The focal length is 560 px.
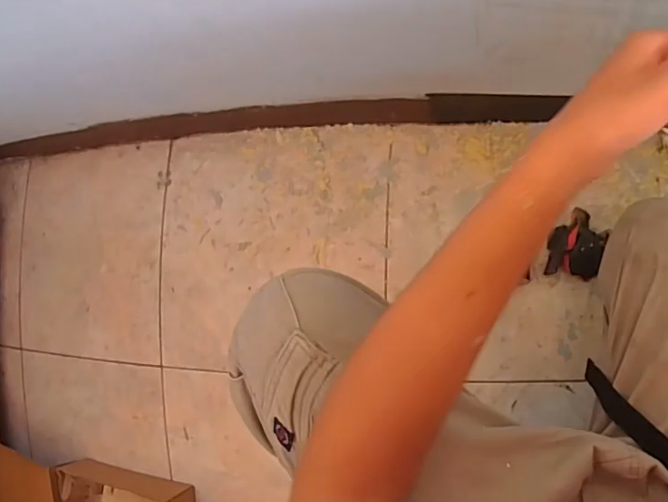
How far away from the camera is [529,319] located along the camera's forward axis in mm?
742

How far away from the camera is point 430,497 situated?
0.392 meters

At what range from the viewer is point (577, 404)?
28.39 inches

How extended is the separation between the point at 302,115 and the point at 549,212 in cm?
58.2

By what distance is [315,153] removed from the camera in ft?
2.849

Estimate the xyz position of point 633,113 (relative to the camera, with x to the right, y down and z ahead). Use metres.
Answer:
(0.168, -0.082, 0.282)

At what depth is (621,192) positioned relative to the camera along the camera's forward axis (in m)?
0.728

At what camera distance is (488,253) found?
302 mm

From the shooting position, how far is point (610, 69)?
0.295m

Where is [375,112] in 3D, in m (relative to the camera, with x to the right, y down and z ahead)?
(0.053, -0.197, 0.791)

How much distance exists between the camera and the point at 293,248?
855mm

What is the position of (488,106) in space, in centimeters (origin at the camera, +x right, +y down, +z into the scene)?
(20.7, -20.1, 73.7)

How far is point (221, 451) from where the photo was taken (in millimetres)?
881

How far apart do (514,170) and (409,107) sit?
1.588 feet
